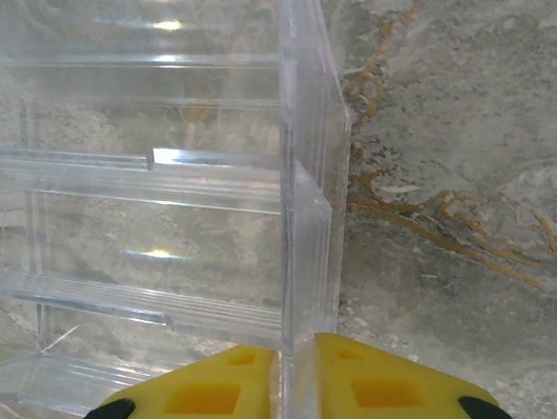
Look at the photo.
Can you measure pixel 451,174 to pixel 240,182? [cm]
6.0
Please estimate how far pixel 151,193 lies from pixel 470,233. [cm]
9.6
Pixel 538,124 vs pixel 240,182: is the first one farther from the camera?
No
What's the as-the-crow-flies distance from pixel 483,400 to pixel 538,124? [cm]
7.3
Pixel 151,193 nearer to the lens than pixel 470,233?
No
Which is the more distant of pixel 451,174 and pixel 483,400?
pixel 451,174
